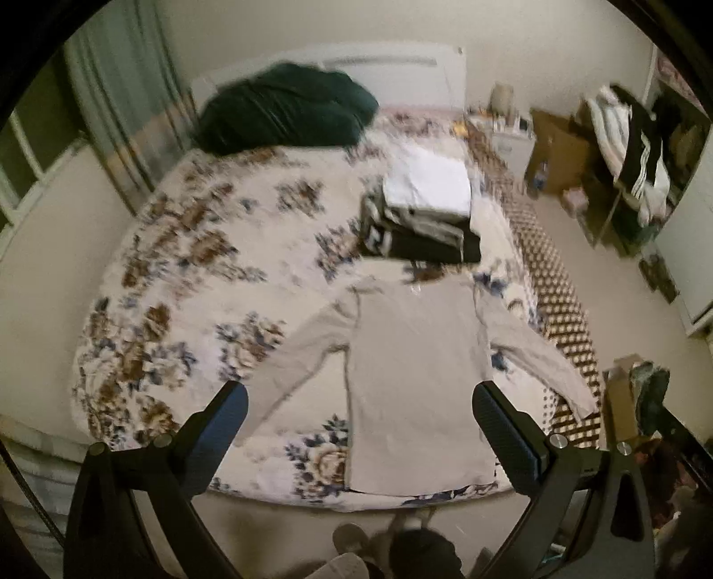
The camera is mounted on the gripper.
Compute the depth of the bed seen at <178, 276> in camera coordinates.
84cm
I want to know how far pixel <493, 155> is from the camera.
112cm
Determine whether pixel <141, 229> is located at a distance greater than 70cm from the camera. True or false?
true
